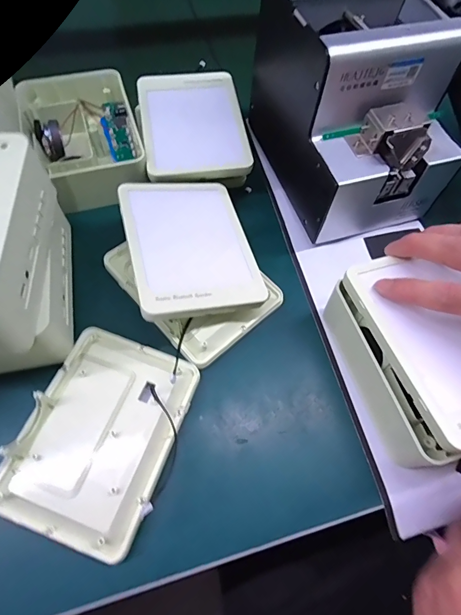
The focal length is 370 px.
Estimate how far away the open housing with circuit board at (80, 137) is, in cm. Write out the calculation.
Endpoints: (62, 75), (103, 207)
True size ≈ 14.1 cm
Apparent size = sqrt((103 - 62)^2 + (207 - 75)^2) = 138 px
Distance = focal length * true size / apparent size = 370 * 14.1 / 138 = 37.8 cm
